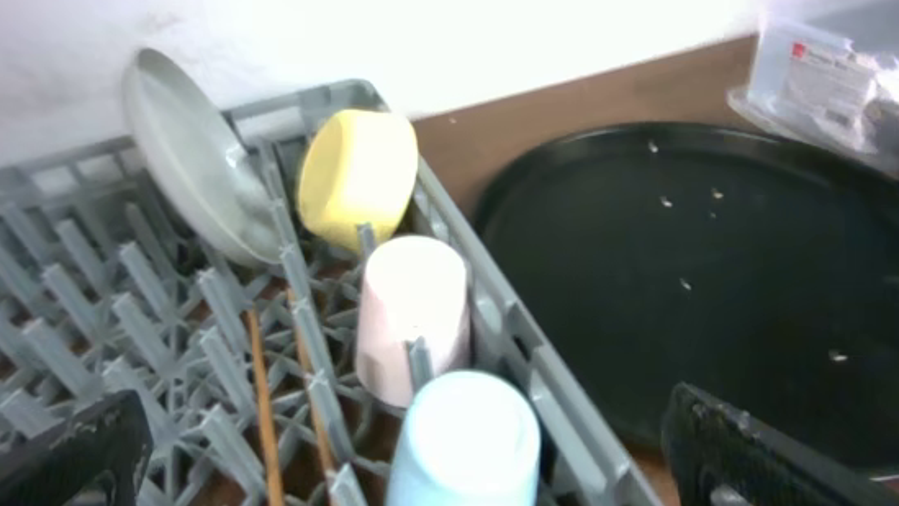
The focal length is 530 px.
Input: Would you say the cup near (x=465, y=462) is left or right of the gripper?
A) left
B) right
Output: B) right
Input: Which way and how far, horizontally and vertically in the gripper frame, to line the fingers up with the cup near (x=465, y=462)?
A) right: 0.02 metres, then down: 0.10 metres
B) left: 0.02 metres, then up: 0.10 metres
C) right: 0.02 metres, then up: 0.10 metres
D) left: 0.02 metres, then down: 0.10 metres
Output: A) right: 0.02 metres, then down: 0.10 metres
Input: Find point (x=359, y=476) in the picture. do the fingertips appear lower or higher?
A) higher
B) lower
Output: A) higher
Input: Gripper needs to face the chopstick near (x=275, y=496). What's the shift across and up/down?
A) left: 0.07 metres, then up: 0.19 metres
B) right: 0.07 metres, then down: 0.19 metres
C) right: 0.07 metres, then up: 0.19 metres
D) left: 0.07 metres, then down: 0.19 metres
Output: D) left: 0.07 metres, then down: 0.19 metres
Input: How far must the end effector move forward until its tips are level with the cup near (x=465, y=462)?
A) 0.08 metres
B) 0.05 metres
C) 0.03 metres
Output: A) 0.08 metres
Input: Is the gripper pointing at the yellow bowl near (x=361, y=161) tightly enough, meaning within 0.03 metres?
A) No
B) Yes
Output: A) No
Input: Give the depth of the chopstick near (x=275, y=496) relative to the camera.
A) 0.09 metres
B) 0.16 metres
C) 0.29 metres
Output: C) 0.29 metres
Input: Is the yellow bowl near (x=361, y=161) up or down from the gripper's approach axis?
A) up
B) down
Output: B) down
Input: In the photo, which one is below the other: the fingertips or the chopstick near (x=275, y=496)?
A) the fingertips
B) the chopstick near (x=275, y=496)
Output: B) the chopstick near (x=275, y=496)
